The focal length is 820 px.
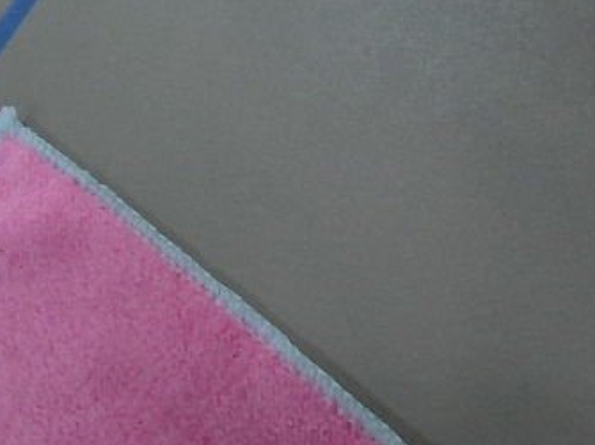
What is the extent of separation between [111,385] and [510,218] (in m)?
0.12

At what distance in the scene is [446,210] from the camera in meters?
0.21

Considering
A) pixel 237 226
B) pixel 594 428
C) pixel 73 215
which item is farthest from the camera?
pixel 73 215

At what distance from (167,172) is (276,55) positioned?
0.05 meters

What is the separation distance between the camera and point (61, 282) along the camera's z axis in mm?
261

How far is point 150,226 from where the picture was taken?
0.25 m

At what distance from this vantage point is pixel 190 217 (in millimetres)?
247

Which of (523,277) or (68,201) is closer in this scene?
(523,277)

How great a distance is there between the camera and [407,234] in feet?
0.70

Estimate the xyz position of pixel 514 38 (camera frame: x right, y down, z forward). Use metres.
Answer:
(0.056, -0.048, 0.211)

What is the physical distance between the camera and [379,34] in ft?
0.75

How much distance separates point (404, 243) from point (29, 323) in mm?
125

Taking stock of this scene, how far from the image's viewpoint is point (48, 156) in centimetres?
27.7

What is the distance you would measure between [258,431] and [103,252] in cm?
7.8

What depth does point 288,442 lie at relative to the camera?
213 millimetres

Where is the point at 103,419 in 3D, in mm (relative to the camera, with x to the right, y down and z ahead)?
(-56, 57, 241)

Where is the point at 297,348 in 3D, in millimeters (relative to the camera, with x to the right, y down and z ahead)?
(0, 34, 221)

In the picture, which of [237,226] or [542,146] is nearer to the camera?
[542,146]

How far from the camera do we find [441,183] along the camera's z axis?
0.21 meters

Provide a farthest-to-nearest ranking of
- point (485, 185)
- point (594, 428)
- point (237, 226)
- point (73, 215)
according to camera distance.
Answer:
1. point (73, 215)
2. point (237, 226)
3. point (485, 185)
4. point (594, 428)

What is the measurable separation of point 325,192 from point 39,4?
5.47 inches

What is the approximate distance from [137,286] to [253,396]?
2.05 inches
